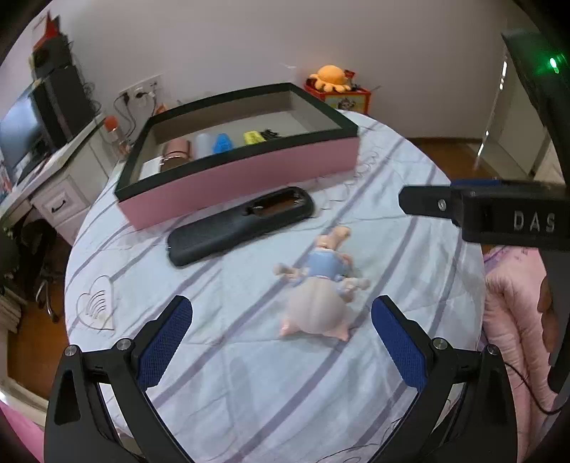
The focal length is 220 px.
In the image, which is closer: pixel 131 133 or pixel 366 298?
pixel 366 298

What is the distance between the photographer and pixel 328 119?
269 millimetres

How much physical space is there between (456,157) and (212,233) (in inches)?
93.34

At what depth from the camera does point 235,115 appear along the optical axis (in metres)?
0.37

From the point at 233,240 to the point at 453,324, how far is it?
0.685 feet

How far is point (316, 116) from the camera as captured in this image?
0.30 m

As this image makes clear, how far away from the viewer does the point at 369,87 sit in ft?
3.68

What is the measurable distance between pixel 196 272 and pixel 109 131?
1088 mm

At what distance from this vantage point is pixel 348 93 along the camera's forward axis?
0.93 m

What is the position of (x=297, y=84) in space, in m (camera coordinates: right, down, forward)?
(0.098, -0.850, 1.026)

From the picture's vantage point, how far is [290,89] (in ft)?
1.16

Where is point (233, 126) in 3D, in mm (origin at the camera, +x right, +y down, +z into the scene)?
(-82, -193, 351)

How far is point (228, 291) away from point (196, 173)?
4.63 inches

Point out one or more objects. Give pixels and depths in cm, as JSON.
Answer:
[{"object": "black remote-like case", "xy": [242, 224], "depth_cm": 19.8}, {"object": "copper cylinder", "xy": [176, 151], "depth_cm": 22.9}]

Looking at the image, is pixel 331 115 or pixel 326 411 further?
pixel 331 115

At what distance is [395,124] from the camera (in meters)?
1.41

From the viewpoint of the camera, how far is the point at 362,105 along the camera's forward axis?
1.01 metres

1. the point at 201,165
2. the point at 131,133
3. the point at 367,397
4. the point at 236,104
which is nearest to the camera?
the point at 367,397
